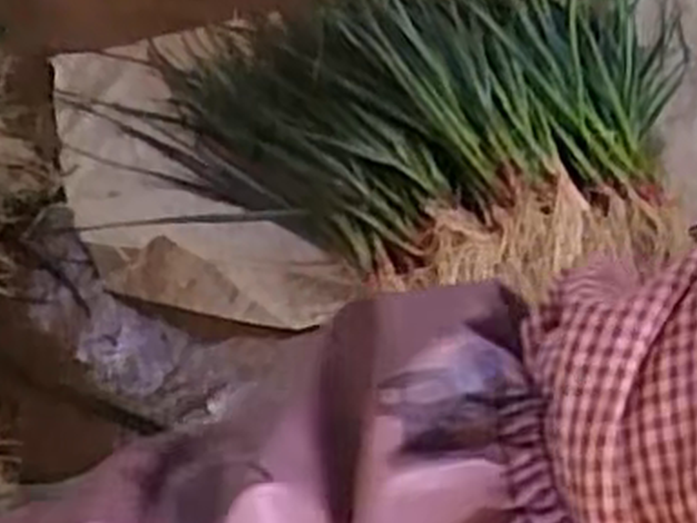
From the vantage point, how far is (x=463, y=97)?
1052 mm

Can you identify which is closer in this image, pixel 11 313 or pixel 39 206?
pixel 11 313

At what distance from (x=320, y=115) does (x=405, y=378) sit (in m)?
0.849

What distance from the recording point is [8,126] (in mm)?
1169

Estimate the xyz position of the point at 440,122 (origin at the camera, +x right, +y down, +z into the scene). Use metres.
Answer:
(0.089, -0.134, 1.039)

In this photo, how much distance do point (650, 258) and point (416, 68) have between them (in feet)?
1.012

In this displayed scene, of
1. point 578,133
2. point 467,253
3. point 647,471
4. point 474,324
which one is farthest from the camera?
point 578,133

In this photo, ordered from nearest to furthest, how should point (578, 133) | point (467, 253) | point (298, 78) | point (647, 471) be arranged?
point (647, 471) → point (467, 253) → point (578, 133) → point (298, 78)

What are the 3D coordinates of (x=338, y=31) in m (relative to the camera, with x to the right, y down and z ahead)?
(-0.010, -0.240, 1.125)

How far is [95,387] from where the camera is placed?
978 mm

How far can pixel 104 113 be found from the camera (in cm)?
127.3

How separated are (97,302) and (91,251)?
6.6 cm

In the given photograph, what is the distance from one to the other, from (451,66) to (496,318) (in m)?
0.825

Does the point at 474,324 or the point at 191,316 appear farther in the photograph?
the point at 191,316

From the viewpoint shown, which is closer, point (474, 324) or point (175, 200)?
point (474, 324)

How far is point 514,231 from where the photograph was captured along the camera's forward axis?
3.017 ft

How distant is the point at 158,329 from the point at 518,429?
31.98 inches

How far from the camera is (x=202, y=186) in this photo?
118.1 centimetres

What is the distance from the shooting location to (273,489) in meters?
0.274

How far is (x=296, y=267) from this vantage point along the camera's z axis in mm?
1069

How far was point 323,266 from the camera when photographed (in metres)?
1.065

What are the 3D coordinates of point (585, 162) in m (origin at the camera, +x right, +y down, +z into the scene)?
(0.223, -0.093, 1.003)

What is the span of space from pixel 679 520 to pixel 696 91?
101.2cm
